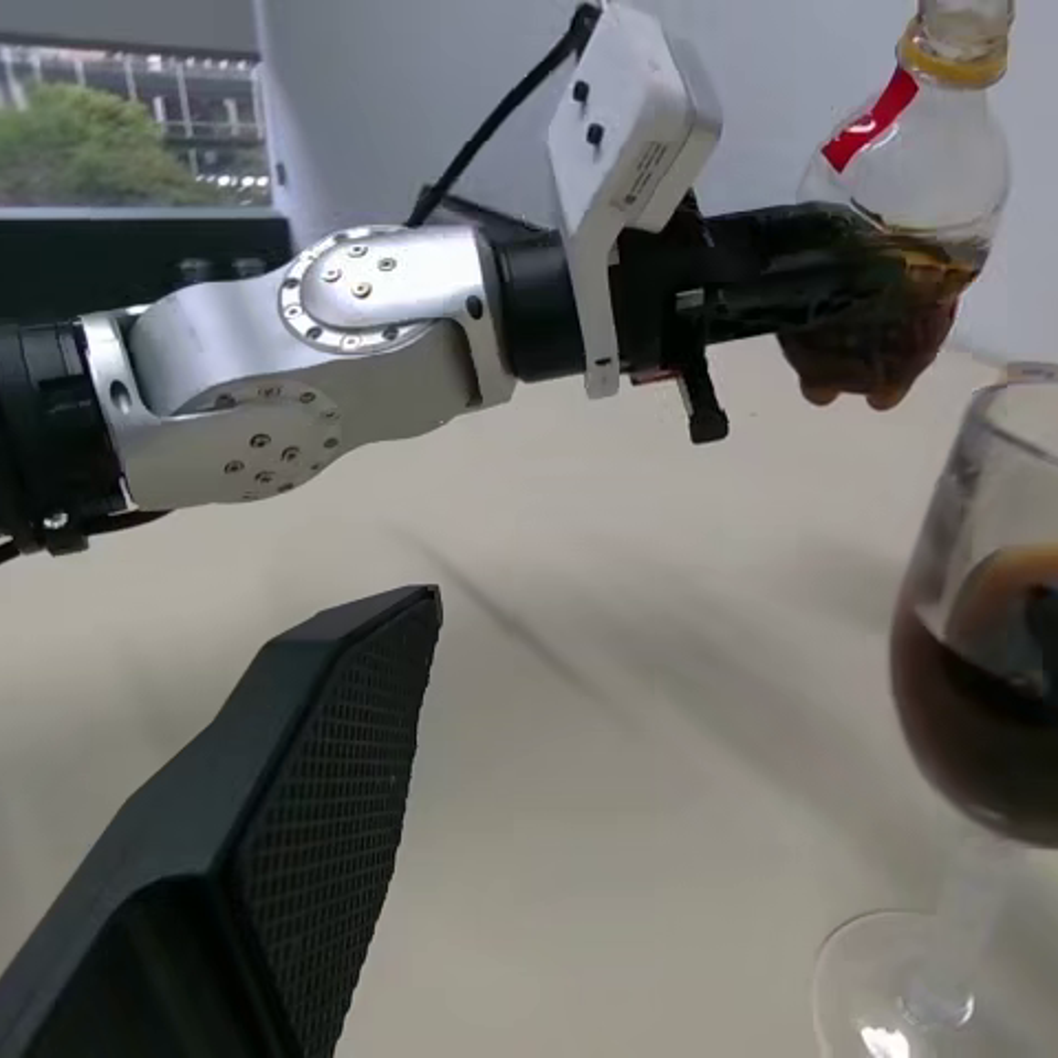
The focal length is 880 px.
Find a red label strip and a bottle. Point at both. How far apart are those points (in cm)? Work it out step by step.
Red label strip: pixel (902, 89), depth ≈ 25.7 cm
Bottle: pixel (907, 181), depth ≈ 26.7 cm
Difference across the image ≈ 2.4 cm
Depth difference = 26.7 - 25.7 = 1.0 cm
Straight-line distance = √(difference across the image² + depth difference²) = √(2.4² + 1.0²) = 2.6 cm
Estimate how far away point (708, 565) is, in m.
0.395
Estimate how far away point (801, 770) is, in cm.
28.7
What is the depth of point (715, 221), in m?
0.277
